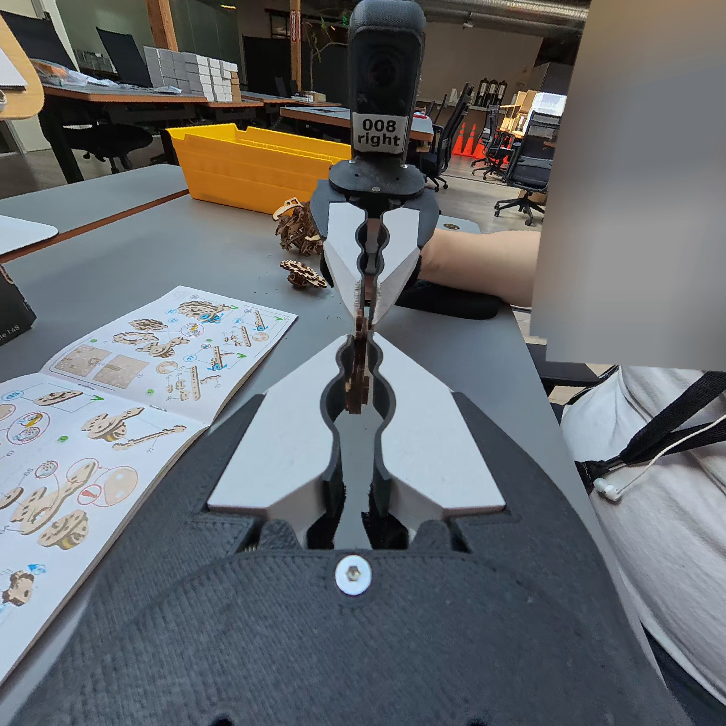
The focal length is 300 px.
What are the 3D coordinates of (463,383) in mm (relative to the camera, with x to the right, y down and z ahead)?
(93, 19, 281)

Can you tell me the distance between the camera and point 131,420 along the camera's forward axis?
0.652 feet

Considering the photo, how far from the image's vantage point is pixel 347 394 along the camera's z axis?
14.9 cm

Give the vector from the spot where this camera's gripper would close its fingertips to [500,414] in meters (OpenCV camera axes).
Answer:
(0.117, 0.058, 0.106)

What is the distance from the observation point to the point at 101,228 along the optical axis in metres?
0.424

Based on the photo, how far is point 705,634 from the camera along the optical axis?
22.2cm

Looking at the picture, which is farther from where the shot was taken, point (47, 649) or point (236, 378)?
point (236, 378)

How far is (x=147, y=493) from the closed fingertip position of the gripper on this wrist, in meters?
0.150

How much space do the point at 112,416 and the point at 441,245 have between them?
13.43 inches

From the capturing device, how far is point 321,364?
10.9 centimetres

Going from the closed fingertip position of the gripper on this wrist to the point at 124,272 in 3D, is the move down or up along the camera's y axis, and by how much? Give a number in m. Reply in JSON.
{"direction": "up", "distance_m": 0.089}

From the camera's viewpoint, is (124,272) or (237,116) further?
(237,116)

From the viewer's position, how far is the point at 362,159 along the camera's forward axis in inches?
9.54

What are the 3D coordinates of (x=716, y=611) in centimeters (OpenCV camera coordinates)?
(25.2, 17.8, 21.7)

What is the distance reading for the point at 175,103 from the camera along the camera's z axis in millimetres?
2271

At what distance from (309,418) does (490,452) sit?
0.048 meters

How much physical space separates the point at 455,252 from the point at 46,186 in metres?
3.900

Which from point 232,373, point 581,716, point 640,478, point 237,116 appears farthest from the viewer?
point 237,116

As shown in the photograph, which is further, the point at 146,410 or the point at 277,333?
the point at 277,333

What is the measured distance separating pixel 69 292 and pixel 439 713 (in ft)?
1.385

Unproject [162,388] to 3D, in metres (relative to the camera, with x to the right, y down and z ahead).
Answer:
(-0.149, 0.019, 0.225)

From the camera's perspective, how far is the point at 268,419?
86 mm

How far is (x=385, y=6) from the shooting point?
0.163 meters

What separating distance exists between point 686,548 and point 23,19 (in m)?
3.719

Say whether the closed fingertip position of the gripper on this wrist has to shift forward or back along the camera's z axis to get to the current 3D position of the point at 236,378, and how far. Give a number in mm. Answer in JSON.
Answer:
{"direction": "forward", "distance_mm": 87}

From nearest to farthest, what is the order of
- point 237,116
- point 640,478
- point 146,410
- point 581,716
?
point 581,716
point 146,410
point 640,478
point 237,116

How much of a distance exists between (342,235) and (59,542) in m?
0.220
